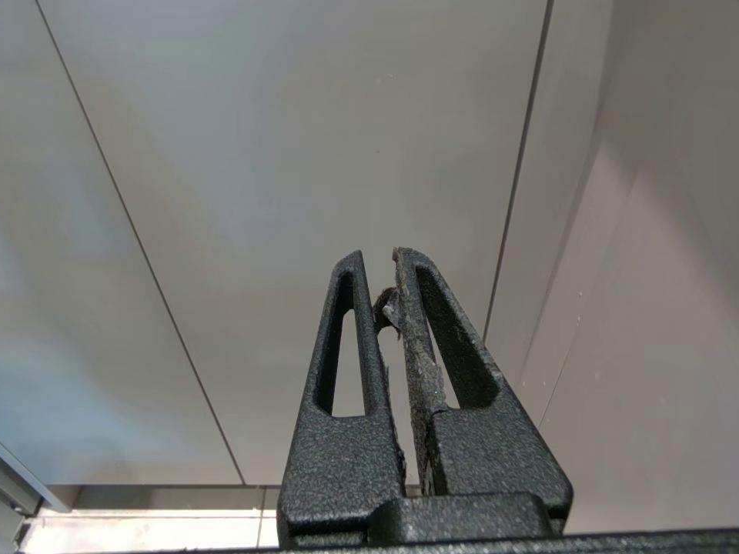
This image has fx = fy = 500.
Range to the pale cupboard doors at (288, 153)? 42.8 centimeters.
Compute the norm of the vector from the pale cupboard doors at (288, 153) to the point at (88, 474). 68.4 centimeters.
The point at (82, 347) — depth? 57.7 centimeters.
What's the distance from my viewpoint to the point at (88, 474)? 78.8 centimeters.
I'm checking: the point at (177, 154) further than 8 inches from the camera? Yes.
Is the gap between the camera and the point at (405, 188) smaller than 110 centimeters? Yes.
